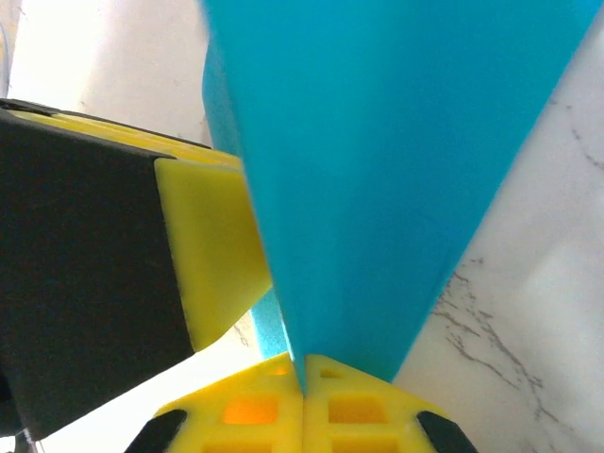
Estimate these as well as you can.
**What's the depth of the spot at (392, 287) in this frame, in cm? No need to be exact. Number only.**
8

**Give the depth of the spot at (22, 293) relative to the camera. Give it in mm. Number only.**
59

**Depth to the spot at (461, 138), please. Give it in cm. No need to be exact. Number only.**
7

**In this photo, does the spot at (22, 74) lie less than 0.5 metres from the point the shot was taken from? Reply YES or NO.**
YES

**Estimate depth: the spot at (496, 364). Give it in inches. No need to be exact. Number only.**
3

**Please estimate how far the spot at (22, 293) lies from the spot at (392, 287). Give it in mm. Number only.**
69

